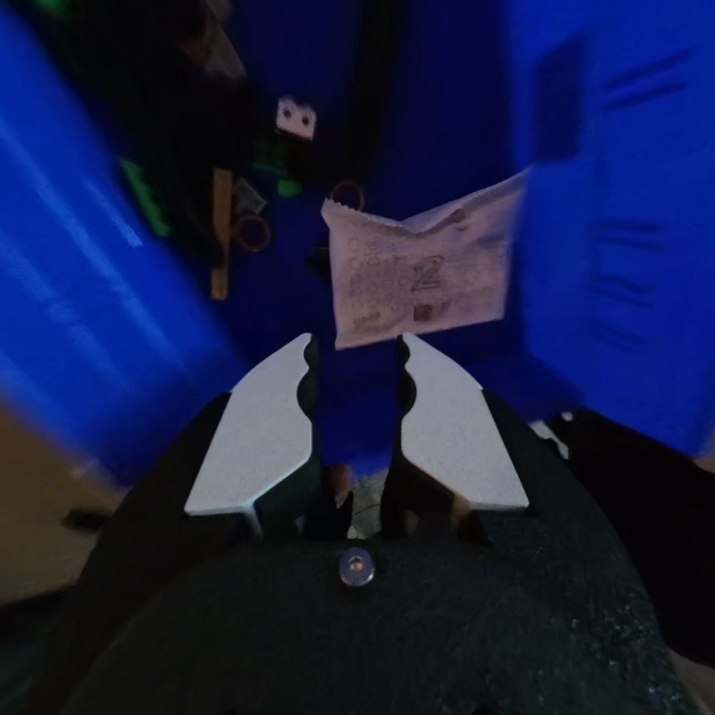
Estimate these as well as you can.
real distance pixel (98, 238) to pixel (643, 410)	245 millimetres
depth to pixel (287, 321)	187 millimetres
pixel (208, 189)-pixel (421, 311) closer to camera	Pixel (208, 189)
